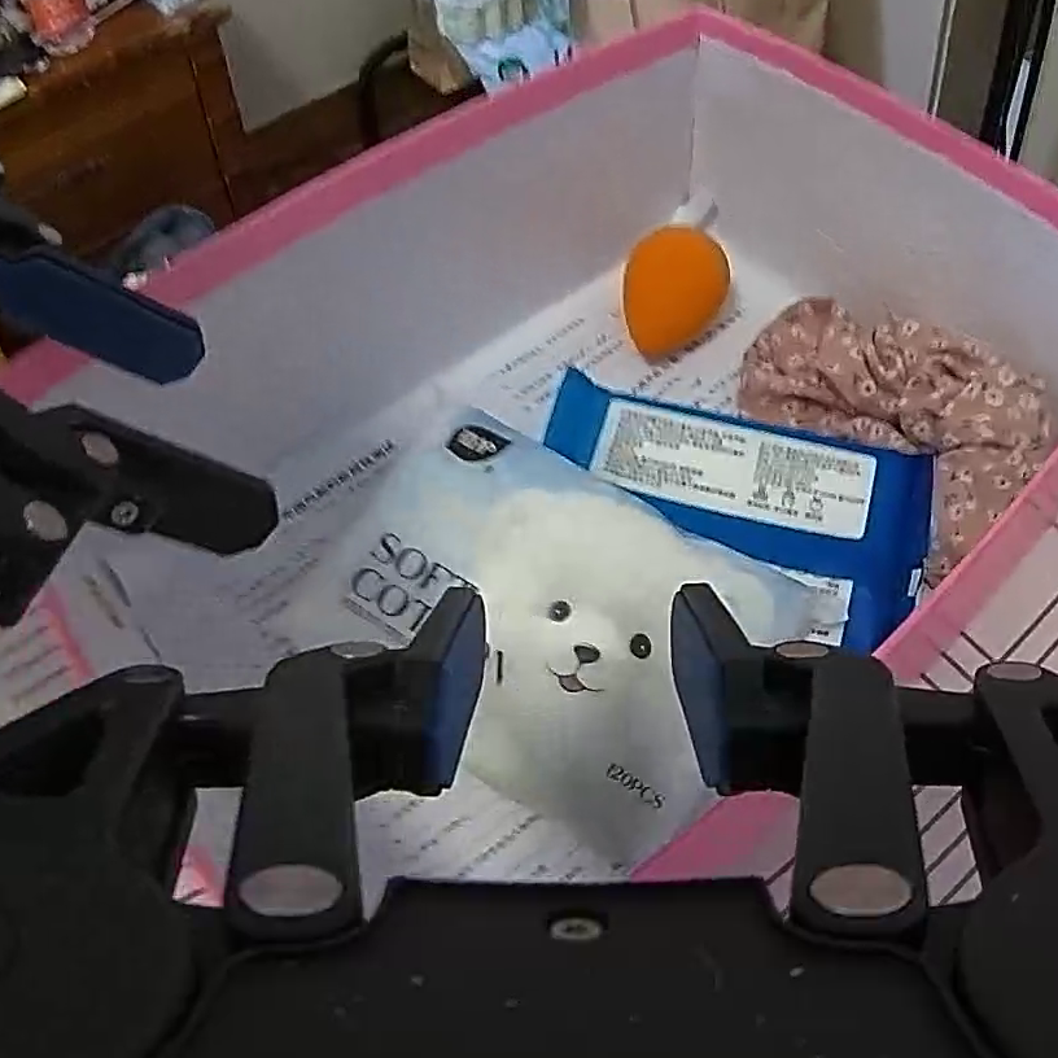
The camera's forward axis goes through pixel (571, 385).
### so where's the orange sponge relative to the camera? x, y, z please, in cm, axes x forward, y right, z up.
(35.4, 3.8, 3.3)

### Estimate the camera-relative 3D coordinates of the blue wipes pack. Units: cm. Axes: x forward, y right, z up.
(30.8, 5.5, -2.4)

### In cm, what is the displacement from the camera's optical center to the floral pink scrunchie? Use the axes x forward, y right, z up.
(31.4, 11.0, 0.1)

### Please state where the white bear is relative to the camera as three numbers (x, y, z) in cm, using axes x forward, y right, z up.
(26.4, 0.1, -6.7)

